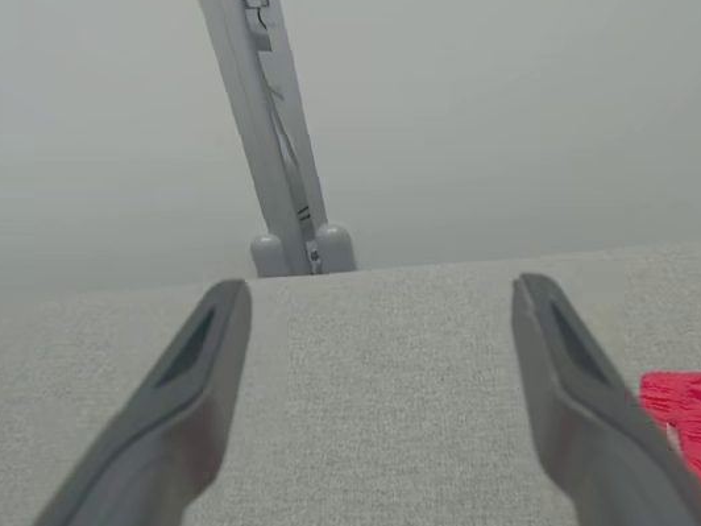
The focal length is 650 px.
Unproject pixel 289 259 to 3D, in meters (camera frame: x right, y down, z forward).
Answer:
(-0.073, -0.006, 0.770)

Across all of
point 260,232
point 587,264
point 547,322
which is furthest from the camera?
point 260,232

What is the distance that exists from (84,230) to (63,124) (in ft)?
0.440

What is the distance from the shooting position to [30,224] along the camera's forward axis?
77.6 cm

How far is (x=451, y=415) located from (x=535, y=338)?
229 mm

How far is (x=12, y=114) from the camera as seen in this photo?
0.693 metres

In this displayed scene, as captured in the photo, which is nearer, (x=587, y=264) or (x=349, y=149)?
(x=587, y=264)

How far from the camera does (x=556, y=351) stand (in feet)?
0.289

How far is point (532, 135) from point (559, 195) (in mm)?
79

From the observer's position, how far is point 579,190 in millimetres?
689

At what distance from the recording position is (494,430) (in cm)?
30.2

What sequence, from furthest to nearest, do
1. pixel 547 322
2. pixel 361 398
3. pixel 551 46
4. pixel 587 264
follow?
pixel 551 46 → pixel 587 264 → pixel 361 398 → pixel 547 322

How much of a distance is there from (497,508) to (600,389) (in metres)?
0.207

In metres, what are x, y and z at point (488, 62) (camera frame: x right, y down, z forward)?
(0.134, -0.196, 0.621)

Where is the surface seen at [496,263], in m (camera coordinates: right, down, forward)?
(0.097, 0.000, 0.433)

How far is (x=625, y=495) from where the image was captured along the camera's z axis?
70 millimetres

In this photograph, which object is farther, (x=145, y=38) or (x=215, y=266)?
(x=215, y=266)

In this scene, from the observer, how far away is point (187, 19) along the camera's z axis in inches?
24.42

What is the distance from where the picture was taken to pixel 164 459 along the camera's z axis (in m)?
0.076

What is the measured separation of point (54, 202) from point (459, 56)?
1.590 ft

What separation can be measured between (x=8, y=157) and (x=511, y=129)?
55.0 cm

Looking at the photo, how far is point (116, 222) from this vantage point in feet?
2.503
